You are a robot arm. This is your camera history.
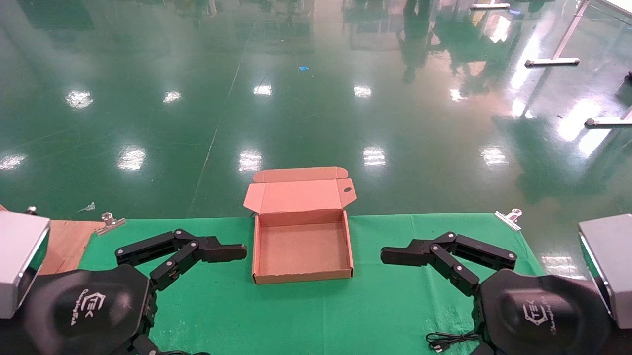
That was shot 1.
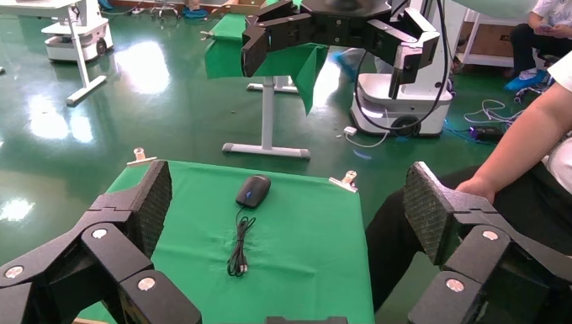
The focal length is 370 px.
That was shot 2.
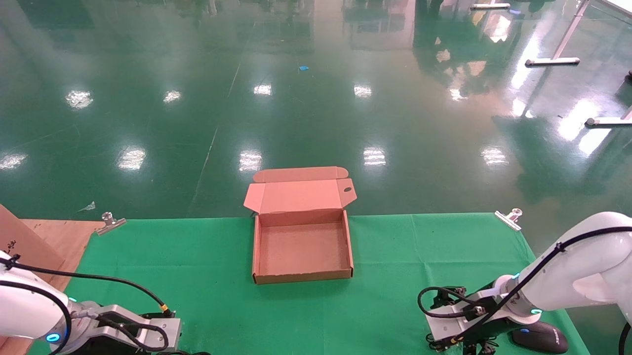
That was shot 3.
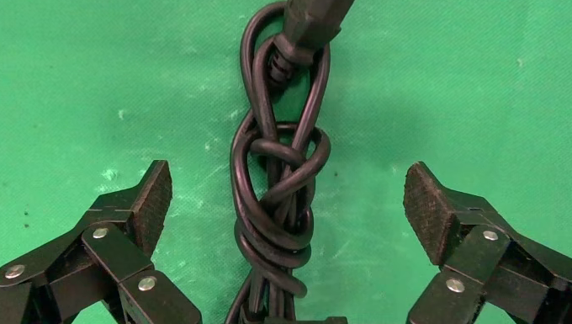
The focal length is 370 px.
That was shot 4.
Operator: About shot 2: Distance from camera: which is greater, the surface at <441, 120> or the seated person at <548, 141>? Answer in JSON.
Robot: {"value": "surface at <441, 120>"}
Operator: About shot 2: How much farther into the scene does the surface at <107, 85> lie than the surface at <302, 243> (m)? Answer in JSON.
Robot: {"value_m": 2.20}
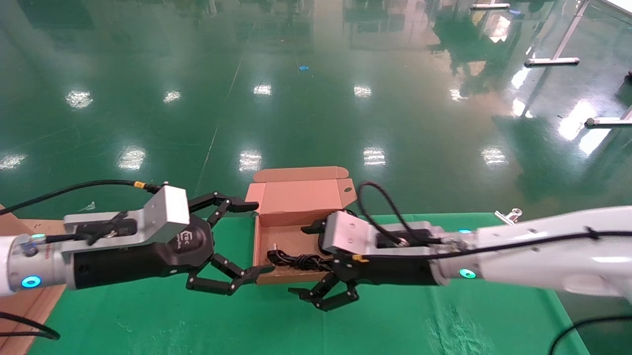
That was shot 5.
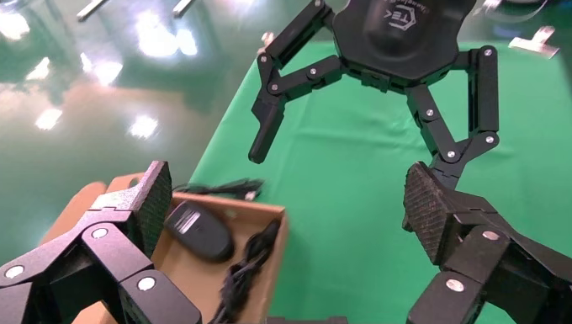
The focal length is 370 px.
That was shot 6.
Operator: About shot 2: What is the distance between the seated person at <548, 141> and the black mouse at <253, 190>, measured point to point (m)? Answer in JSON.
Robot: {"value_m": 0.58}
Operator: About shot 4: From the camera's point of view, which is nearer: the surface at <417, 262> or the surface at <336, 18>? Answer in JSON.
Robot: {"value": "surface at <336, 18>"}
